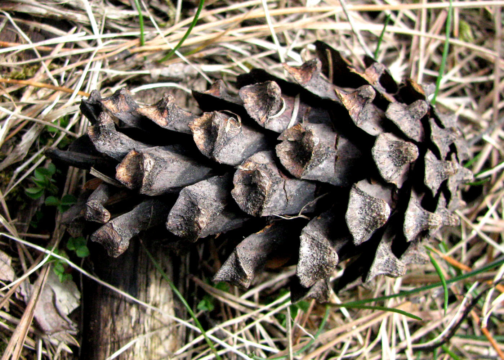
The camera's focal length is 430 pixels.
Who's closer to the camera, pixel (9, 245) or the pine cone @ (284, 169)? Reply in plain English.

Of the pine cone @ (284, 169) and pixel (9, 245), the one nearer the lens is the pine cone @ (284, 169).

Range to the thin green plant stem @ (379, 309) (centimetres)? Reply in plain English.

Measured from the camera, the thin green plant stem @ (379, 309) is 11.6 centimetres away.

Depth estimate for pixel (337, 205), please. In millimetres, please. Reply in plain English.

The estimated depth of pixel (337, 205) from the camera is 101 millimetres.

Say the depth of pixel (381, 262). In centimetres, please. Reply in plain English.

Measured from the camera, pixel (381, 262) is 10.3 centimetres away.

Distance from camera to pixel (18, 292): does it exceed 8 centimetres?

Yes

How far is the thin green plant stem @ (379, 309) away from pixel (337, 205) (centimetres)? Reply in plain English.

Measured in 3D, the distance from the thin green plant stem @ (379, 309) to pixel (337, 205) is 3.6 centimetres.

